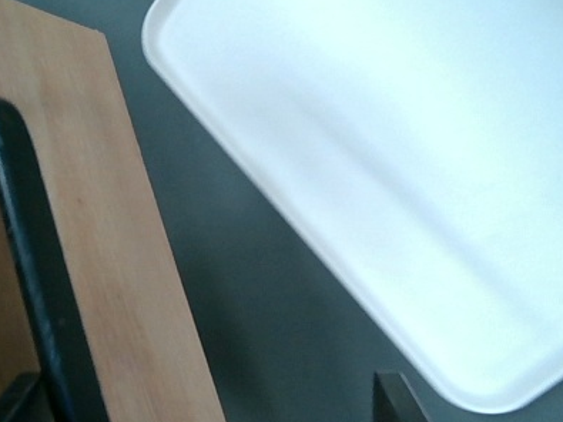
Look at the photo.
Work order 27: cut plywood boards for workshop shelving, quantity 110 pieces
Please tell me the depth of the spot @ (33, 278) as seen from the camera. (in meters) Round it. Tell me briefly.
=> The spot @ (33, 278) sits about 0.14 m away.
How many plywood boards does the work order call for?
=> The work order calls for 110 pieces.
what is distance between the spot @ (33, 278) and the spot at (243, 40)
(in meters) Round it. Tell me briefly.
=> Roughly 0.30 m in a straight line.
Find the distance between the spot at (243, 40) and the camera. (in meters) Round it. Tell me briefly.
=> It's 0.41 m away.
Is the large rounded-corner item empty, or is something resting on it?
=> The part of it in view is empty.
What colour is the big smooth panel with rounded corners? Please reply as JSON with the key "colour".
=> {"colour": "white"}
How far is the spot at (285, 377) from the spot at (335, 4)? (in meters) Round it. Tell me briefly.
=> That's roughly 0.27 m.
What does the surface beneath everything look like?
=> It is a plain, dark grey surface with a slightly bluish tint.
